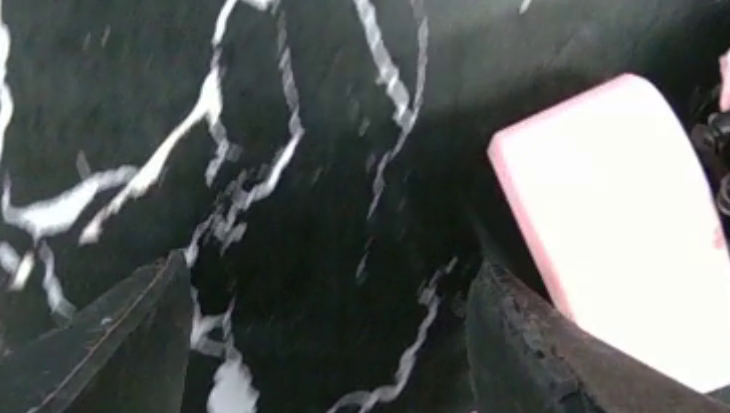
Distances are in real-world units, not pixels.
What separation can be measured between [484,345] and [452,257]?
0.02 m

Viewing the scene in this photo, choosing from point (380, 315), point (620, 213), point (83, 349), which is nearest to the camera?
point (83, 349)

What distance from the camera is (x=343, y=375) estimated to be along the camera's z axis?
159 millimetres

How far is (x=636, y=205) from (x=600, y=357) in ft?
0.10

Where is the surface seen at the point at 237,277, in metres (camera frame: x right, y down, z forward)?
(-0.022, 0.012, 0.151)

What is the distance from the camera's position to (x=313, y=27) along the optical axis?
13.5 centimetres

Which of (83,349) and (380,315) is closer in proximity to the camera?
(83,349)

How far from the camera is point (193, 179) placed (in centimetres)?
14.3

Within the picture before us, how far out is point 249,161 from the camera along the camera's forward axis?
0.14 metres

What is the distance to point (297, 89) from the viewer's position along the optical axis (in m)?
0.14

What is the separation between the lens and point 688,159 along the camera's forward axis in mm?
124

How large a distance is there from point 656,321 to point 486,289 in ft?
0.08

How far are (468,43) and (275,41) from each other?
30 millimetres

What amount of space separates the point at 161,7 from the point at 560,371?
81 millimetres

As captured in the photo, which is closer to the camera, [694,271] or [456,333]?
[694,271]

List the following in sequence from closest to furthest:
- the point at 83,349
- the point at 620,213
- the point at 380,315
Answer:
the point at 83,349 < the point at 620,213 < the point at 380,315

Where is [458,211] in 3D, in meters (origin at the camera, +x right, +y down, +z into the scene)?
(0.016, 0.001, 0.148)

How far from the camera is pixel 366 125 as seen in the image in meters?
0.14

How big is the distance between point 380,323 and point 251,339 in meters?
0.02

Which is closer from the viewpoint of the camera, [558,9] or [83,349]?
[83,349]

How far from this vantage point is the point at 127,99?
0.452ft

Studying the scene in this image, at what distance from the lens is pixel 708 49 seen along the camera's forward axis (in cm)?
13.9

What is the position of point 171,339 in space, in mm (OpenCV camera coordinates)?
(-31, 21, 137)
